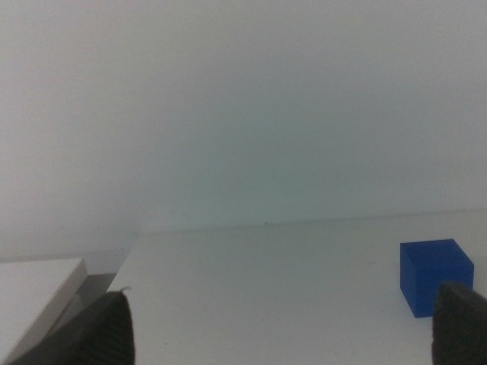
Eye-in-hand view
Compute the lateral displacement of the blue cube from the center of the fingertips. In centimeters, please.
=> right by 14.6
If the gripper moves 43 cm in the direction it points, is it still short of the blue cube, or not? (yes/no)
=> no
